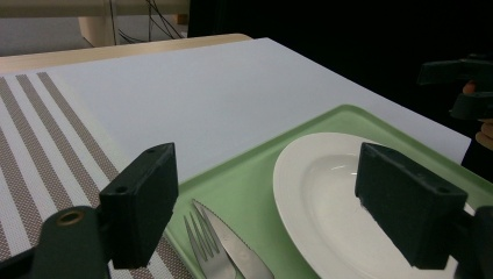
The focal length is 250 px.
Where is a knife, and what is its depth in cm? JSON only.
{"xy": [249, 263], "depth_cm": 20.6}
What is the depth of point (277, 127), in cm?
37.1
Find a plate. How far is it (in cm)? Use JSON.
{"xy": [348, 250], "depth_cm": 23.3}
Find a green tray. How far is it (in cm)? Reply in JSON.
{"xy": [231, 188], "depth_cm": 26.2}
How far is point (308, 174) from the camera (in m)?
0.270
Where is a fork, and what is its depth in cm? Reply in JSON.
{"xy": [216, 265], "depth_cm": 19.8}
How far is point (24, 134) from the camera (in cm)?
26.6
